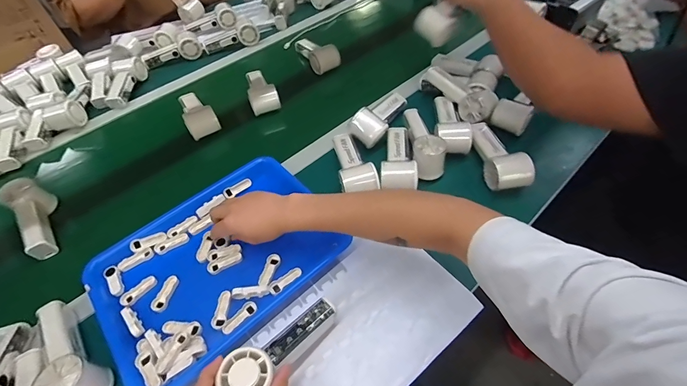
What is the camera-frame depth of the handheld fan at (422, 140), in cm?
59.8
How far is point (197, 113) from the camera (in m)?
0.683
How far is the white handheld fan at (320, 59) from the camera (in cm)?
83.2
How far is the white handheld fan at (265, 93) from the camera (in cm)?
74.8
